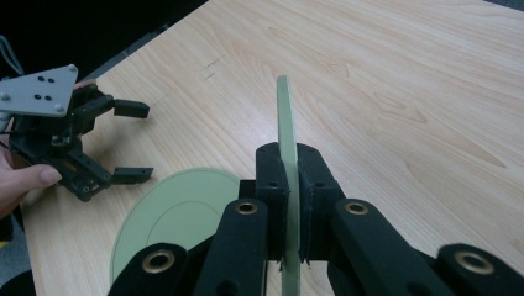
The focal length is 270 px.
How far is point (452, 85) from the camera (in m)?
0.277
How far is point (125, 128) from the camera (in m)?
0.368
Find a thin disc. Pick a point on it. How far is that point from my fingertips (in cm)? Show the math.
Where the fingertips would meet: at (282, 163), depth ≈ 11.2 cm
Thin disc: at (176, 215), depth ≈ 26.9 cm
Forward = object depth - fingertip depth = 26.9 - 11.2 = 15.7 cm
Right of the fingertips ≈ -9.4 cm
Down from the fingertips ≈ 6.1 cm
Distance = sqrt(forward^2 + right^2 + down^2) = sqrt(15.7^2 + (-9.4)^2 + 6.1^2) = 19.3 cm
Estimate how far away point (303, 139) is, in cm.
28.9
